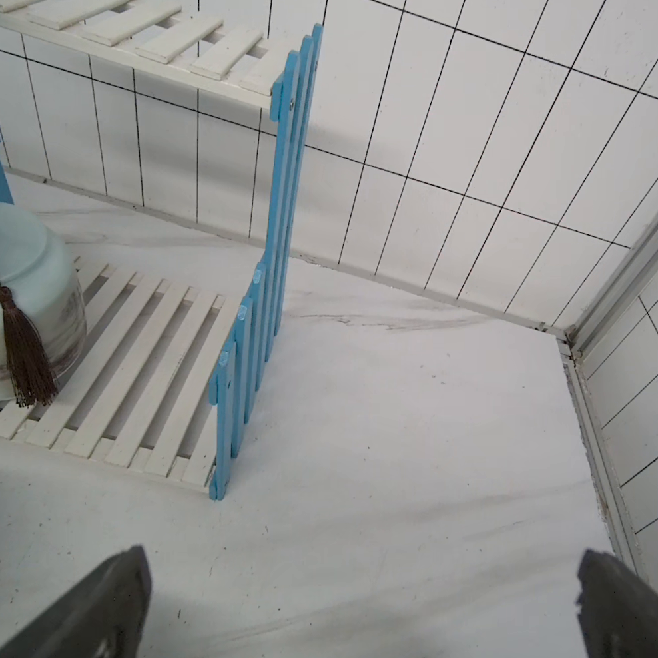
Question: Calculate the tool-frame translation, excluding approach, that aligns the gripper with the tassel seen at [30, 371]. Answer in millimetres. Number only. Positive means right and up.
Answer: [-251, -91]

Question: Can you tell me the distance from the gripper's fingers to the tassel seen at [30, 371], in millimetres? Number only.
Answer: 346

